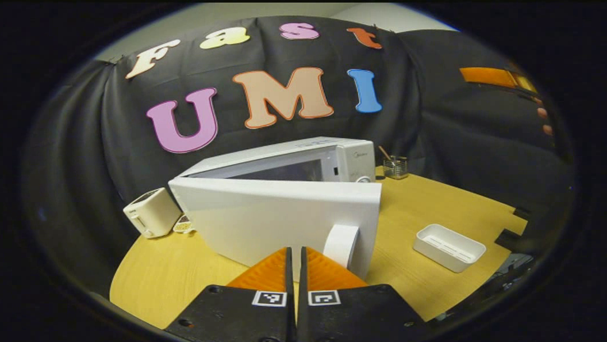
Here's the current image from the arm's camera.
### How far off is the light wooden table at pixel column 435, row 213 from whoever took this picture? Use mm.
Maybe 376 mm.

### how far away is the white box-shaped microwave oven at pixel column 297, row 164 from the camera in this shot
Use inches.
Roughly 14.5 in.

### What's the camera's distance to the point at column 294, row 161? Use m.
Maybe 0.363 m.

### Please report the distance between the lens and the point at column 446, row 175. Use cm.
Around 77.0 cm.

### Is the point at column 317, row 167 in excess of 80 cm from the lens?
No.

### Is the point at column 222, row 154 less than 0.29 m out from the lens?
No.

